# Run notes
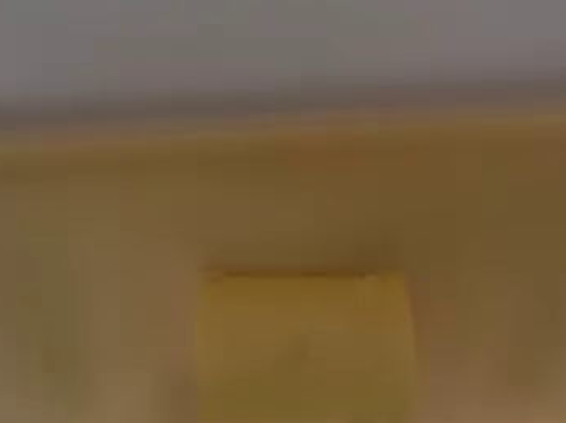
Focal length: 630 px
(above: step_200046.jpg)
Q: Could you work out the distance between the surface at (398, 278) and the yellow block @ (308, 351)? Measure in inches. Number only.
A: 0.8
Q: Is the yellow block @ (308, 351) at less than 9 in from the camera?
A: yes
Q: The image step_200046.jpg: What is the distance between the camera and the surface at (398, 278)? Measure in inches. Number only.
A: 4.0
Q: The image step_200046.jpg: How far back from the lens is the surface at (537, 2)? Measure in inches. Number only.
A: 3.6
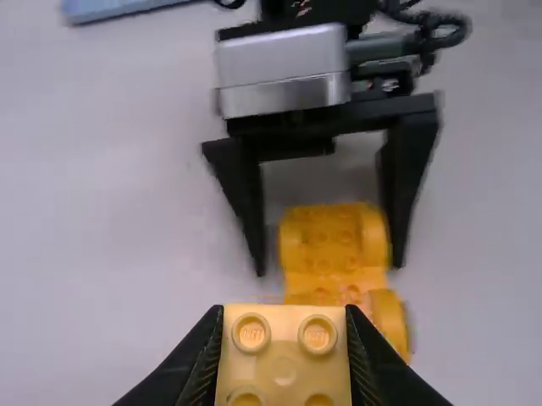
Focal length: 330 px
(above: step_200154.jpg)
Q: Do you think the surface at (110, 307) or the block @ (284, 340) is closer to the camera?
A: block @ (284, 340)
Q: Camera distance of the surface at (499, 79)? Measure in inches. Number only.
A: 10.6
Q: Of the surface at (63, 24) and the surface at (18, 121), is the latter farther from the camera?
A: no
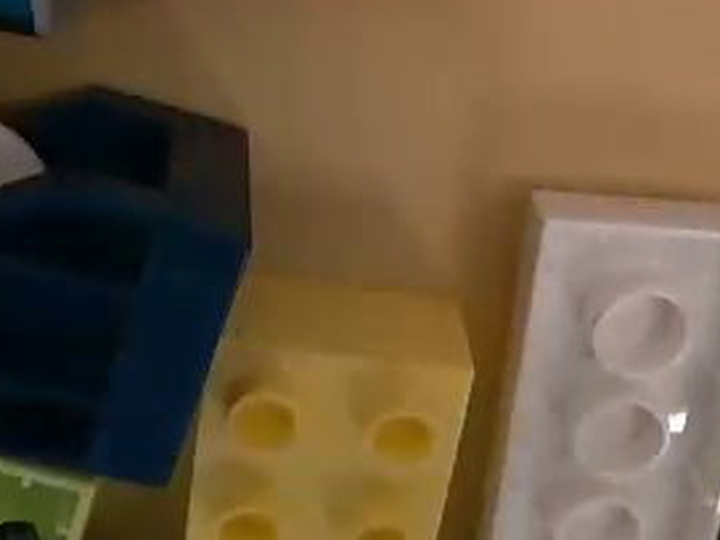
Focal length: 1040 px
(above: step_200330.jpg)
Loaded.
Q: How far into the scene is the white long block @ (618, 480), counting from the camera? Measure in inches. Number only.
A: 5.7
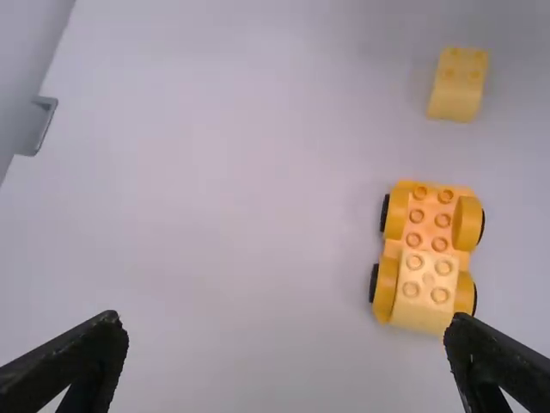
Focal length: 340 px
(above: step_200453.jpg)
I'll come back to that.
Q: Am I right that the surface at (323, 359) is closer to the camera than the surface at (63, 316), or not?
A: yes
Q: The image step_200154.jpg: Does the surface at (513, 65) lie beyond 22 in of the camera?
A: no
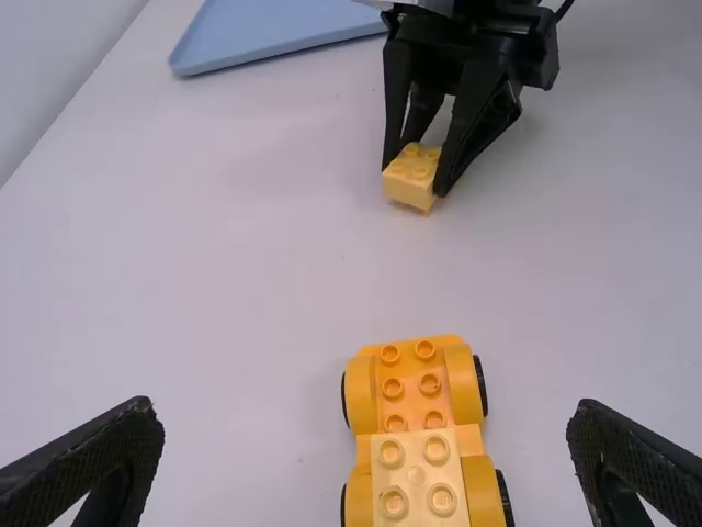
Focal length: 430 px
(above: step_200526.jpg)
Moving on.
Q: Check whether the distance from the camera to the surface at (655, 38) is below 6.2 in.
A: no
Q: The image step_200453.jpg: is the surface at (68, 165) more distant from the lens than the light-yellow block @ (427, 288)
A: yes
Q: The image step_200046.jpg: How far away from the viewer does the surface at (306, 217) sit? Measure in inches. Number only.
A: 3.9
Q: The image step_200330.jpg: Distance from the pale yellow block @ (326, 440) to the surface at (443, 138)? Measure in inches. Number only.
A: 1.6
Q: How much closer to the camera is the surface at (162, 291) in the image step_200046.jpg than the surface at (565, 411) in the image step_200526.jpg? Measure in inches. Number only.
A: 3.3
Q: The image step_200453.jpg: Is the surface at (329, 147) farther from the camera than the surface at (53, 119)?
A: no
